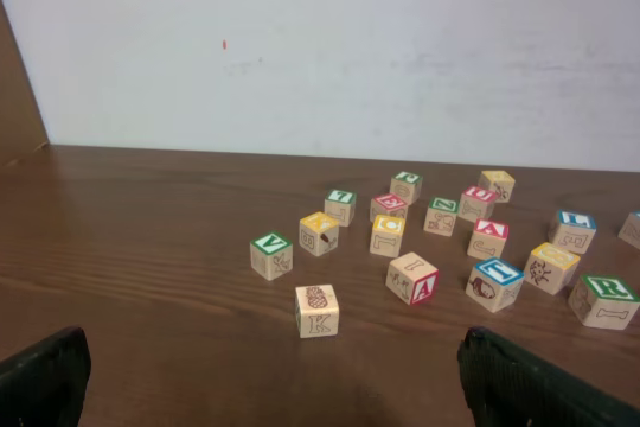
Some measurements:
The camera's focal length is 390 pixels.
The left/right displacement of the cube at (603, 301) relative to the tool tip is 259 millimetres right.
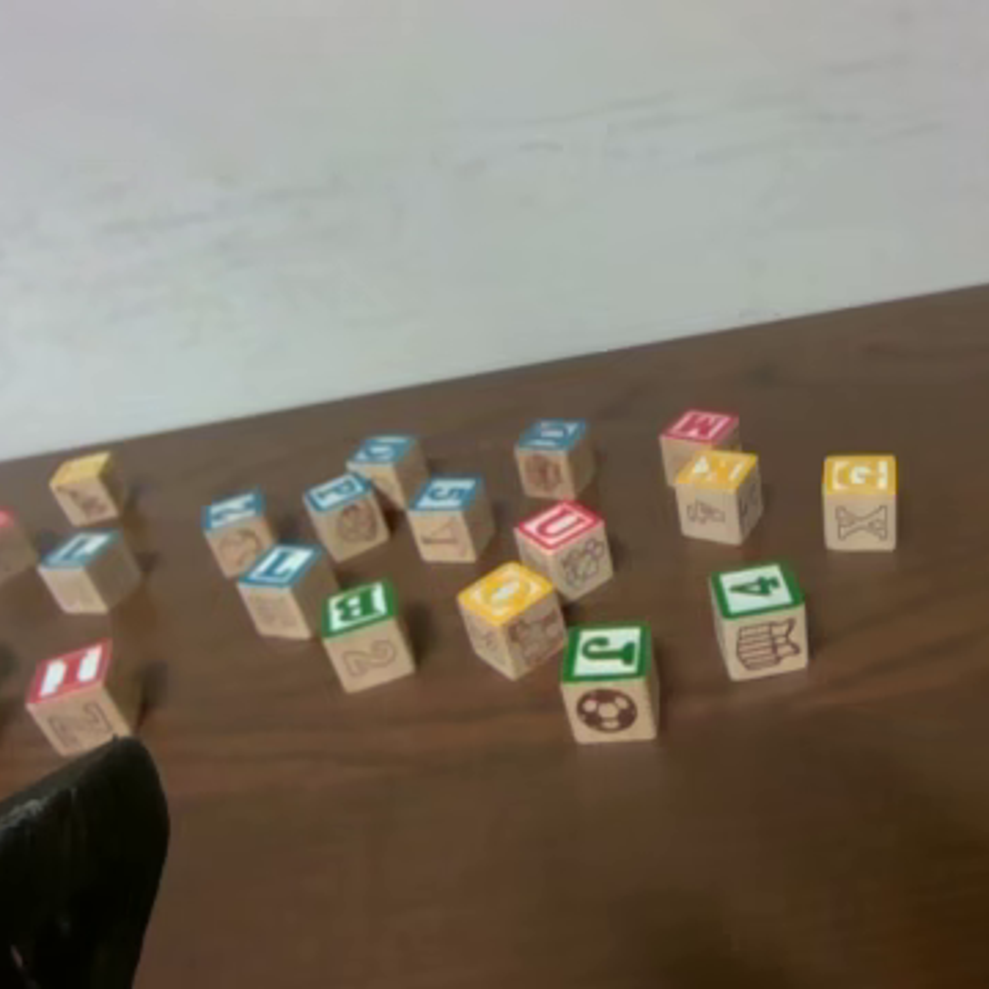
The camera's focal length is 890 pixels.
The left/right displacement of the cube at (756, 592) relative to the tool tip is 57 millimetres right.
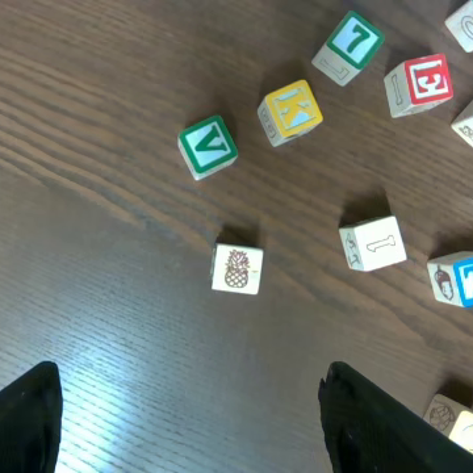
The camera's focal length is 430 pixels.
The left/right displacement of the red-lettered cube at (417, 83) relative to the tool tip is 151 millimetres right.
